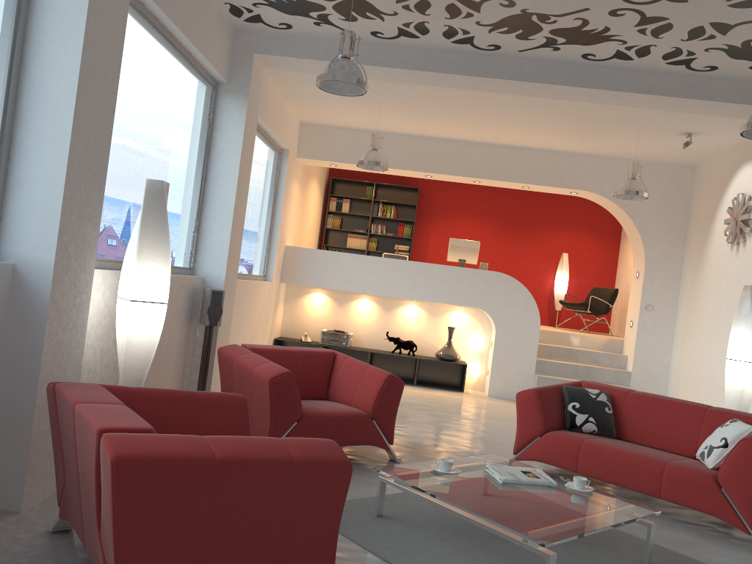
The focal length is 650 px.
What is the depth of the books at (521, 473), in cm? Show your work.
Endpoints: (486, 471), (552, 478)
Physical span: about 39.1 cm
Span in the image = sqrt((552 - 486)^2 + (478 - 471)^2) = 66 px
Depth = focal length * physical span / span in the image = 650 * 39.1 / 66 = 385.1 cm
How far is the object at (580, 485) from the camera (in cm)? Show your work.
Endpoints: (565, 482), (594, 490)
Physical span: about 17.0 cm
Span in the image = sqrt((594 - 565)^2 + (490 - 482)^2) = 30 px
Depth = focal length * physical span / span in the image = 650 * 17.0 / 30 = 368.3 cm
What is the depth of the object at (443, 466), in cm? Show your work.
Endpoints: (434, 470), (459, 469)
Physical span: about 14.8 cm
Span in the image = sqrt((459 - 434)^2 + (470 - 469)^2) = 25 px
Depth = focal length * physical span / span in the image = 650 * 14.8 / 25 = 384.8 cm
